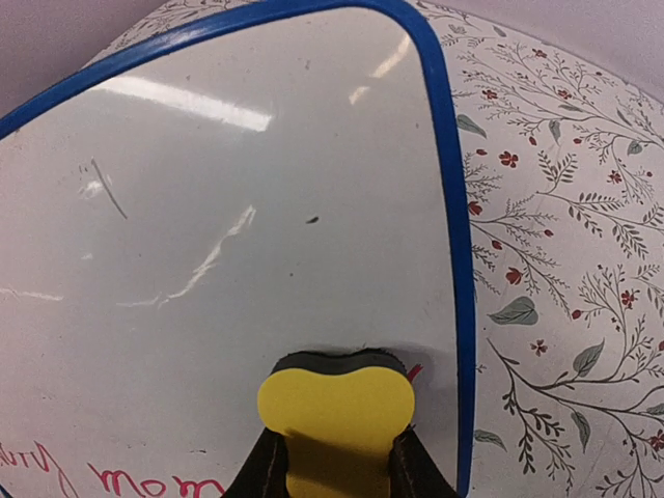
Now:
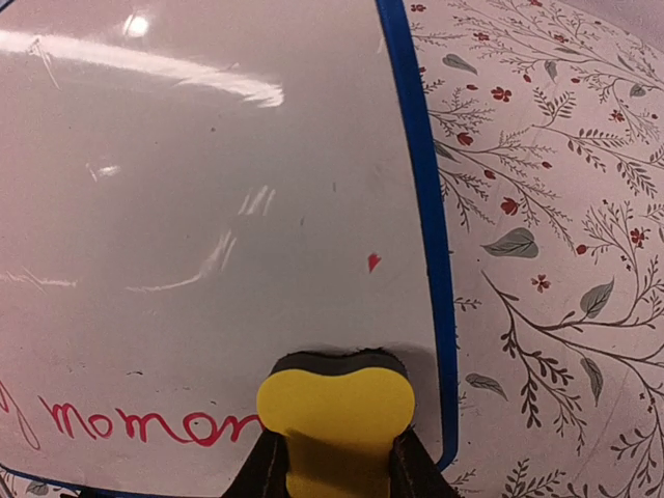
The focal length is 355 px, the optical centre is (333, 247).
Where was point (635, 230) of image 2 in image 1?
[626, 292]
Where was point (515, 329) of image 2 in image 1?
[515, 390]
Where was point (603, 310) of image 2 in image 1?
[593, 369]
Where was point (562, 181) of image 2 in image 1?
[562, 248]
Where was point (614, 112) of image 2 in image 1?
[612, 173]
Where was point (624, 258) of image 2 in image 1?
[614, 320]
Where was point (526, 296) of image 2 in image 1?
[526, 360]
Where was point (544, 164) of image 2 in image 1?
[546, 232]
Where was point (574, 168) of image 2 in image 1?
[573, 235]
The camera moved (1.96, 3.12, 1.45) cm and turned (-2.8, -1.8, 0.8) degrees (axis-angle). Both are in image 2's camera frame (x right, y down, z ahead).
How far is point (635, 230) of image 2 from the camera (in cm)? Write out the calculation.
In image 1: (626, 292)
Lens distortion: too large to triangulate
Depth ≈ 17.3 cm
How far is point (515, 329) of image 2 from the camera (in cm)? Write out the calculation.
In image 1: (515, 390)
Lens distortion: too large to triangulate
Depth ≈ 16.4 cm
